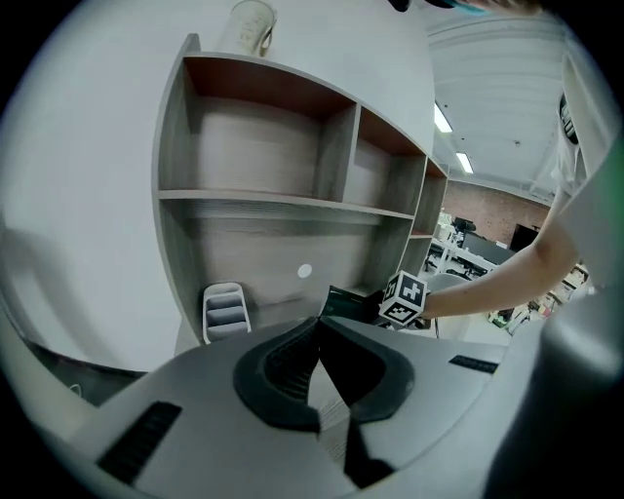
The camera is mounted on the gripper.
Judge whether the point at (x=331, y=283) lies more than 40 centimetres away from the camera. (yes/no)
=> Yes.
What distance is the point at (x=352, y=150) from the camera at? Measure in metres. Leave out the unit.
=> 0.241
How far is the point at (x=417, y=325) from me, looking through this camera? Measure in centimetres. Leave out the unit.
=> 27.8
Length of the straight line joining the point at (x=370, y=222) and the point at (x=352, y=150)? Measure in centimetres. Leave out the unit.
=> 31.8
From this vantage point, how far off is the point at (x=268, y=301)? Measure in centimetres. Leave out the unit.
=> 43.8
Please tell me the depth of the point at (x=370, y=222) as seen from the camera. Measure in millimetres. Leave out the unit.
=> 513
